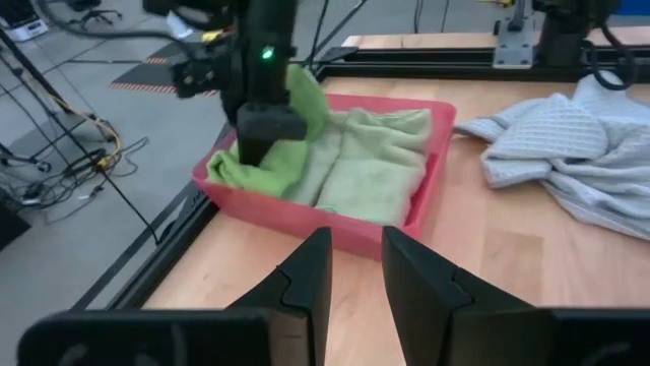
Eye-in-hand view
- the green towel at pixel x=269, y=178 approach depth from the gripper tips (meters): 0.227
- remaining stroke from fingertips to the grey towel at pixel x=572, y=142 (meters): 0.220
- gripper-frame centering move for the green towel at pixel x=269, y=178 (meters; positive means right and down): [-0.071, 0.054]
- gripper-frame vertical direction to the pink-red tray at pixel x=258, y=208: down
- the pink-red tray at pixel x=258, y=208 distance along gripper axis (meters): 0.222
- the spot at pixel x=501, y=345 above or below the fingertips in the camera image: below
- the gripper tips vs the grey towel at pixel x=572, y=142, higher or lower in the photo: lower
